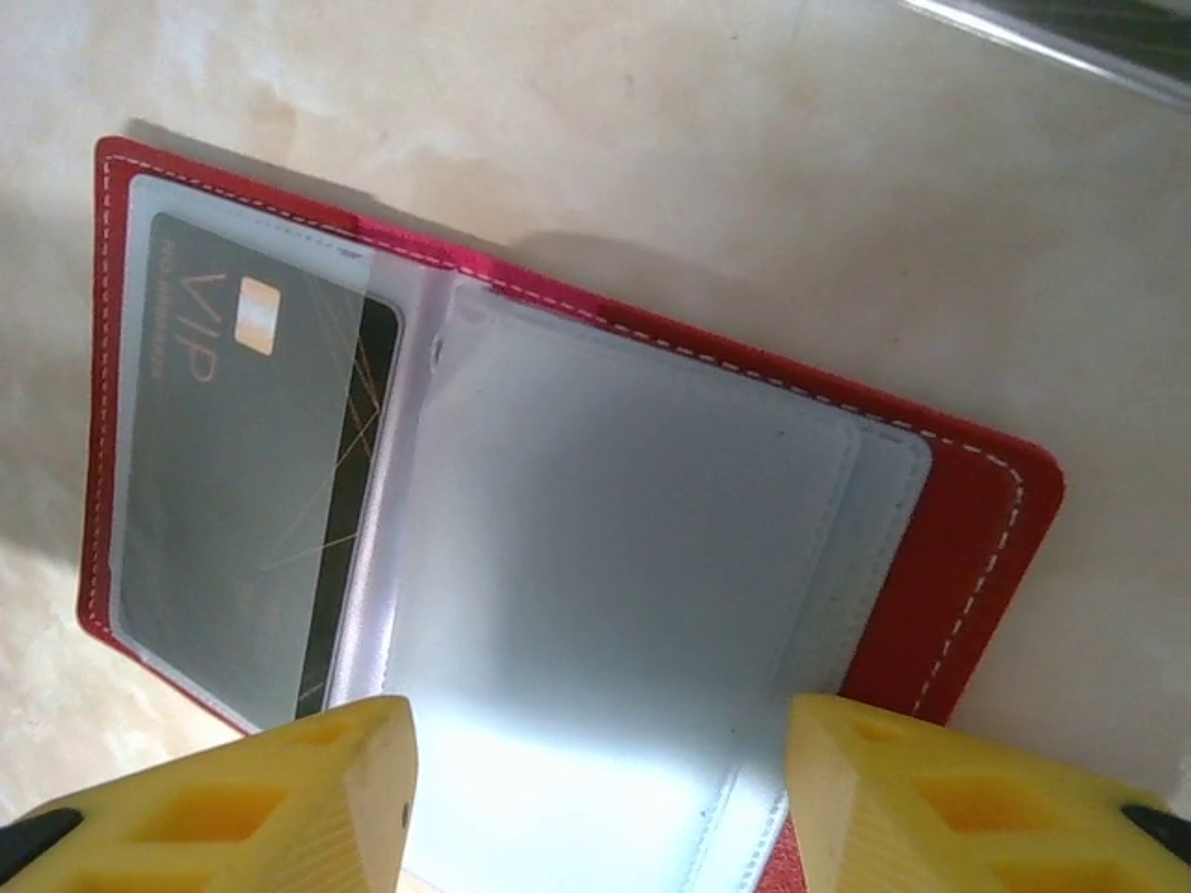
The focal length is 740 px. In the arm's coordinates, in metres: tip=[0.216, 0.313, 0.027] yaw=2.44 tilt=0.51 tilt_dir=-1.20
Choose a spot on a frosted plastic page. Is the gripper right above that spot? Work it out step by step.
Frosted plastic page: pixel (622, 510)
Where the gripper would land: (643, 679)
Gap right in the picture: about -0.003 m
Gap up in the picture: about 0.025 m
Picture right, in the arm's axes = (cos(yaw), sin(yaw)) = (cos(2.44), sin(2.44)) = (-0.764, 0.645)
Picture up, in the arm's axes = (-sin(yaw), cos(yaw)) = (-0.645, -0.764)
Move = gap right * picture right + gap up * picture up = -0.003 * (-0.764, 0.645) + 0.025 * (-0.645, -0.764) = (-0.014, -0.021) m
Goal = tip + move = (0.216, 0.313) + (-0.014, -0.021) = (0.202, 0.292) m
Length of the move = sqrt((-0.014)^2 + (-0.021)^2) = 0.025 m
Lined up (within 0.02 m)? 0.025 >= 0.02, so no
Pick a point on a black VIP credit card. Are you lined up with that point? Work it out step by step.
Black VIP credit card: pixel (267, 358)
Where the gripper would land: (643, 679)
Gap right in the picture: about -0.068 m
Gap up in the picture: about 0.045 m
Picture right, in the arm's axes = (cos(yaw), sin(yaw)) = (cos(2.44), sin(2.44)) = (-0.764, 0.645)
Picture up, in the arm's axes = (-sin(yaw), cos(yaw)) = (-0.645, -0.764)
Move = gap right * picture right + gap up * picture up = -0.068 * (-0.764, 0.645) + 0.045 * (-0.645, -0.764) = (0.023, -0.078) m
Goal = tip + move = (0.216, 0.313) + (0.023, -0.078) = (0.239, 0.235) m
Length of the move = sqrt(0.023^2 + (-0.078)^2) = 0.081 m
Lined up (within 0.02 m)? 0.081 >= 0.02, so no
